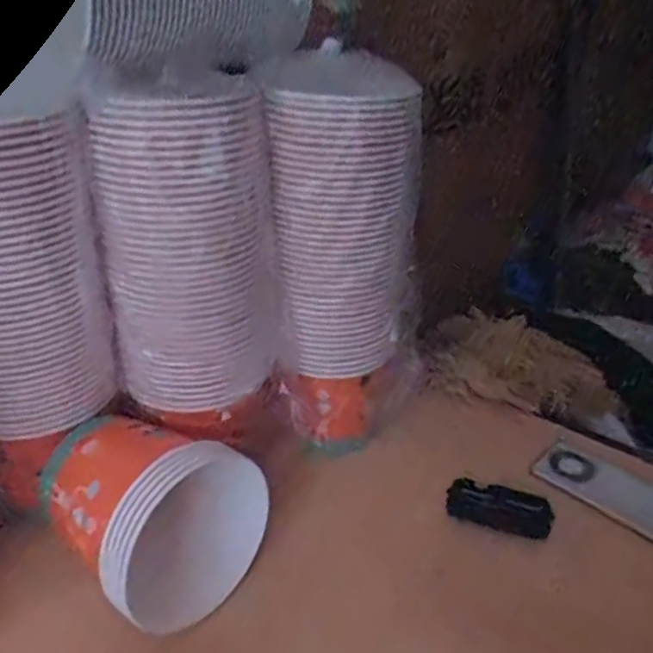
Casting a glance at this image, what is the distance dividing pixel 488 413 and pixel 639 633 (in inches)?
12.78

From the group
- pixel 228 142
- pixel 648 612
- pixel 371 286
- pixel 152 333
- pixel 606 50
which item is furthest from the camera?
pixel 648 612

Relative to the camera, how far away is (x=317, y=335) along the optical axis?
0.674m

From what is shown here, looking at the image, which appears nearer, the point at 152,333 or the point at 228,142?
the point at 228,142

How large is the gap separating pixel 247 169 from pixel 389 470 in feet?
1.346

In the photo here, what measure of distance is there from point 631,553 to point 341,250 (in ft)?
1.625

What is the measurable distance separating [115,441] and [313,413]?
222 mm

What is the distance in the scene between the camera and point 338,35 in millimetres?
646

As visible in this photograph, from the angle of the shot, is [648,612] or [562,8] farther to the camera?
[648,612]

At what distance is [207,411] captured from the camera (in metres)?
0.646

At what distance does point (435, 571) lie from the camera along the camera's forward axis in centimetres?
82.8

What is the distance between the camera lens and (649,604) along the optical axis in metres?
0.764

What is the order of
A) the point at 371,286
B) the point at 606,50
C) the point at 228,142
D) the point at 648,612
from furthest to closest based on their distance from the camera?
the point at 648,612, the point at 371,286, the point at 228,142, the point at 606,50

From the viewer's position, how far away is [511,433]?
0.802 m

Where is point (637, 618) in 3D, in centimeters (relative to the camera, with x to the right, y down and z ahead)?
(38.2, 35.8, 77.6)

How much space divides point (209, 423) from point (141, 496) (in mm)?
145

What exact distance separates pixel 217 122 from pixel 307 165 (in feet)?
0.354

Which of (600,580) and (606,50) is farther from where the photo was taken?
(600,580)

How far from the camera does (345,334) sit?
0.689 m

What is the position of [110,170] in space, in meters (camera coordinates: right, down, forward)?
(-0.180, -0.130, 0.526)

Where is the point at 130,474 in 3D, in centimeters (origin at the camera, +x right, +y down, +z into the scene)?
(-17.4, 13.1, 56.0)

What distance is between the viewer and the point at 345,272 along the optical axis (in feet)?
2.163

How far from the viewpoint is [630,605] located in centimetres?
77.3
